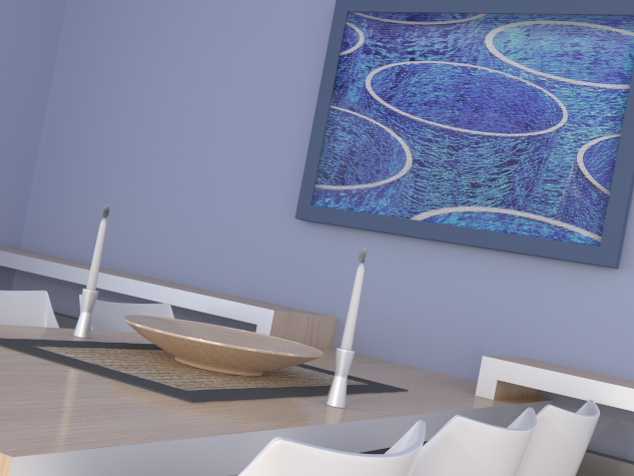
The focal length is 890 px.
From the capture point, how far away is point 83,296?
227cm

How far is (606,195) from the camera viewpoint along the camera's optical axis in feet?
9.68

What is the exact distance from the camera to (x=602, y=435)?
2.92 meters

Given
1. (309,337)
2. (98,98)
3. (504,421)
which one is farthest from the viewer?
(98,98)

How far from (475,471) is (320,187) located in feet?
6.67

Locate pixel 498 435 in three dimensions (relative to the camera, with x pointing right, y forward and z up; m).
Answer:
(0.33, 1.60, -0.36)

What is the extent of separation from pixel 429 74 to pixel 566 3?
1.77 ft

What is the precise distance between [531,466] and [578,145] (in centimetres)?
134

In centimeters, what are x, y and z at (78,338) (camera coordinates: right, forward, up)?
(-60, 224, -25)

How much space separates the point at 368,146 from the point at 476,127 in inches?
17.1

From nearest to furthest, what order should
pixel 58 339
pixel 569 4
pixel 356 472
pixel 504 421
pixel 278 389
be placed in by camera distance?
pixel 356 472
pixel 278 389
pixel 58 339
pixel 504 421
pixel 569 4

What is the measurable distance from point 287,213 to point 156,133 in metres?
0.82

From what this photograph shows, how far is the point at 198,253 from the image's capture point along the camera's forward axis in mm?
3845

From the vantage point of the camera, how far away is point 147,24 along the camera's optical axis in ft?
13.7

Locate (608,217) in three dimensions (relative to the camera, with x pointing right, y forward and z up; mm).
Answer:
(962, 2936, 66)

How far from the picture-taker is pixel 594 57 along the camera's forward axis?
3.03 m

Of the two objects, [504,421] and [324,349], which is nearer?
[504,421]

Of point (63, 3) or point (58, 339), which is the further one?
point (63, 3)

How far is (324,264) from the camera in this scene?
11.6 ft

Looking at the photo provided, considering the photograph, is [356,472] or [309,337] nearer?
[356,472]

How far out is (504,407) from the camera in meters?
2.55

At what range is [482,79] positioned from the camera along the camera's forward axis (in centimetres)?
322

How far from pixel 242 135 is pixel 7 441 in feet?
9.26
